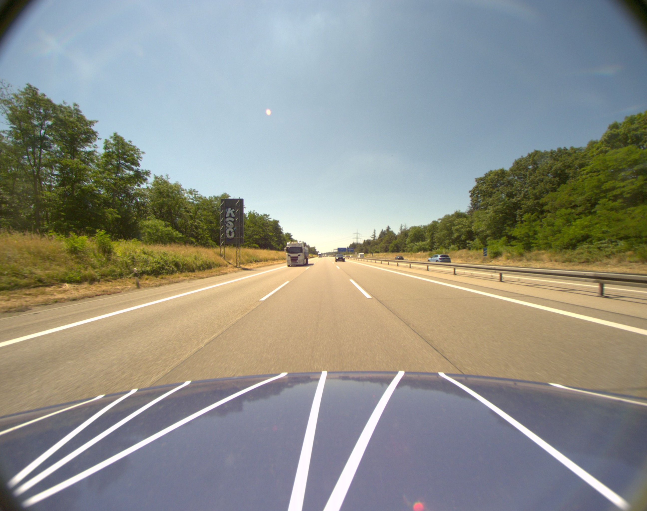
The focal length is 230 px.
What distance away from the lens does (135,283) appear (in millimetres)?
13200

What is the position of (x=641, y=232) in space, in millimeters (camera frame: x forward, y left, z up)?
(22271, -31031, 2478)

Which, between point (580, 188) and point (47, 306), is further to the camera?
point (580, 188)

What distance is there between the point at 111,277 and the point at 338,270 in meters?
16.5

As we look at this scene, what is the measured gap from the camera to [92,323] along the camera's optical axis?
6340 millimetres

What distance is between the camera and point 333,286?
38.9ft

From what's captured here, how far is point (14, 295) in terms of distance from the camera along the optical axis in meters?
8.61

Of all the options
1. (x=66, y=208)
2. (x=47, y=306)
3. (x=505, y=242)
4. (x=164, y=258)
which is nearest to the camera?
(x=47, y=306)

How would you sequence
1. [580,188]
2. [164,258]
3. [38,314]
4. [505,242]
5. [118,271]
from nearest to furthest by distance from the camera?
[38,314] < [118,271] < [164,258] < [580,188] < [505,242]

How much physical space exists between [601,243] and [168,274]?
4293 centimetres

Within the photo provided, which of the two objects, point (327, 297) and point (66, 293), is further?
point (66, 293)

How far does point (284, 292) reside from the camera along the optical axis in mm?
10447

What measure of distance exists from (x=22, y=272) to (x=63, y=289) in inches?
56.1

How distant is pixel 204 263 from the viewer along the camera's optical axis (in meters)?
21.9

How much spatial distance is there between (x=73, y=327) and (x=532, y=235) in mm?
47662

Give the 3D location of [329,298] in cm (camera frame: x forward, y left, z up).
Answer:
(860, -17, -154)

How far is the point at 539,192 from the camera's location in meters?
41.6

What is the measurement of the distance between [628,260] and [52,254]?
4379 cm

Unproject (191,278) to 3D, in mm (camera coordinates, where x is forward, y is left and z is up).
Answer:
(17163, 10042, -1550)

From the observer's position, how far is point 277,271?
954 inches

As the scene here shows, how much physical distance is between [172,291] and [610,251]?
39.4 metres

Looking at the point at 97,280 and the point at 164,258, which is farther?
the point at 164,258

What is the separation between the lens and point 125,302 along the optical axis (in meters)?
9.16
